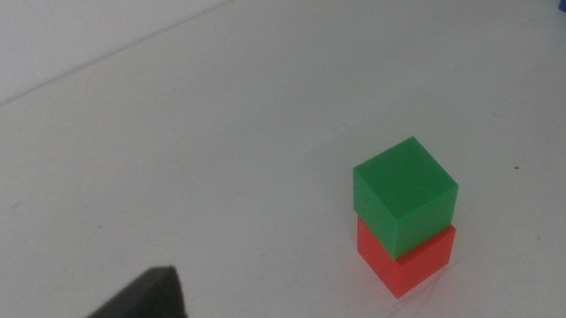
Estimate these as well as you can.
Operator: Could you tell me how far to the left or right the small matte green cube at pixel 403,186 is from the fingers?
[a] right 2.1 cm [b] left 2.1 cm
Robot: [a]
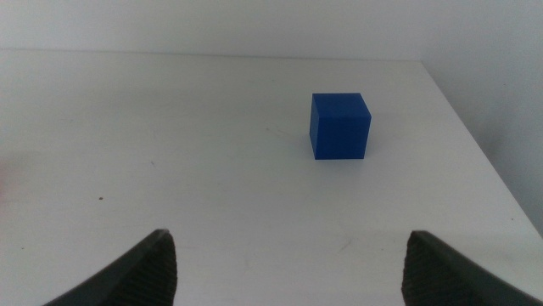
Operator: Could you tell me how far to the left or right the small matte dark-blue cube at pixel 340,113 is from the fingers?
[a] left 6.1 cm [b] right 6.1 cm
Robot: [b]
